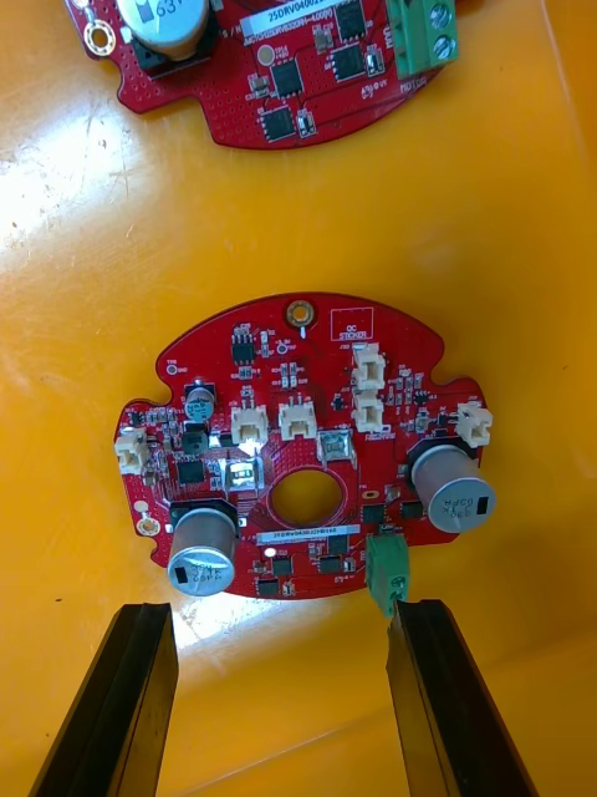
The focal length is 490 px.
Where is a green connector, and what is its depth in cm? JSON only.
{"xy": [388, 574], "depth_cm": 12.3}
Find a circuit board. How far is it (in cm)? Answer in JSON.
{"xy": [243, 402], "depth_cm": 11.3}
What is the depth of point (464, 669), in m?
0.083
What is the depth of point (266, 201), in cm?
11.3
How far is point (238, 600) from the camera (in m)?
0.145
